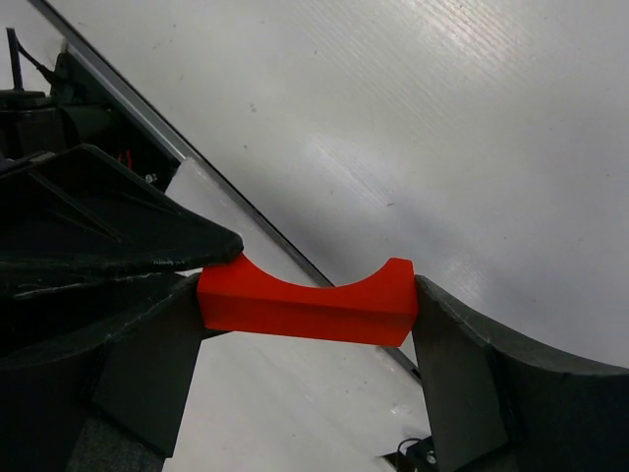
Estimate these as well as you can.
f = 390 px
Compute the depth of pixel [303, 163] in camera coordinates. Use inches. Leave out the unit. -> 14.8
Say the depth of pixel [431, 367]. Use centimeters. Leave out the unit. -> 11.9
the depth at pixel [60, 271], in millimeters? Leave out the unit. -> 118
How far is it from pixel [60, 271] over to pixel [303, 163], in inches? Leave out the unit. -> 10.9
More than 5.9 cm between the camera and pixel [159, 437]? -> yes
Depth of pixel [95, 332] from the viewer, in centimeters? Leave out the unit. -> 8.8
